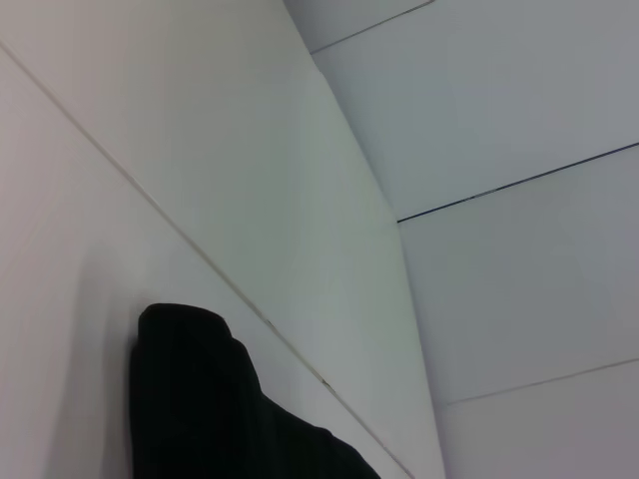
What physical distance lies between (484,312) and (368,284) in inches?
10.21

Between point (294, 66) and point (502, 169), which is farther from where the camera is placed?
point (502, 169)

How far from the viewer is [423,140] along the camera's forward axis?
1.027m

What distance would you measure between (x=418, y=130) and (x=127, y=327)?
0.806 meters

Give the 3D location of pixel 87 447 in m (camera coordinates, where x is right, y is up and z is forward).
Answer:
(-0.091, -0.083, 0.249)

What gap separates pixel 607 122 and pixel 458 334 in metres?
0.415

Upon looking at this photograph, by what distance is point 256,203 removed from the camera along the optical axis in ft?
1.655

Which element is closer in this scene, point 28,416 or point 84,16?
point 28,416

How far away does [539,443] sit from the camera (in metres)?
0.818

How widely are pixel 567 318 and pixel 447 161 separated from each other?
12.72 inches

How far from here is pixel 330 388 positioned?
1.759ft

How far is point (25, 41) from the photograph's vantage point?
29.4 centimetres

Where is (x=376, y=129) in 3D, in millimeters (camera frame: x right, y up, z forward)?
(108, 192, 1027)

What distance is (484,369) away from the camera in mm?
899

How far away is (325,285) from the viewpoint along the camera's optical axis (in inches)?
24.08

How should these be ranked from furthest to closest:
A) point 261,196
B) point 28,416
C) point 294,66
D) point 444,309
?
1. point 444,309
2. point 294,66
3. point 261,196
4. point 28,416

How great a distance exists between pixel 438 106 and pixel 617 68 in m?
0.273

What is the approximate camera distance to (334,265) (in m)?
0.663

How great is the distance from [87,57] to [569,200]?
2.738 ft

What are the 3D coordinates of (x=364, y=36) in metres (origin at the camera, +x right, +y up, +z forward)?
(0.083, 0.328, 0.972)

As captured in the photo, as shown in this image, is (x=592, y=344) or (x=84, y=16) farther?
(x=592, y=344)

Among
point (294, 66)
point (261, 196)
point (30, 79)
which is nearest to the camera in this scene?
point (30, 79)

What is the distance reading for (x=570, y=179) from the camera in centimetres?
99.7
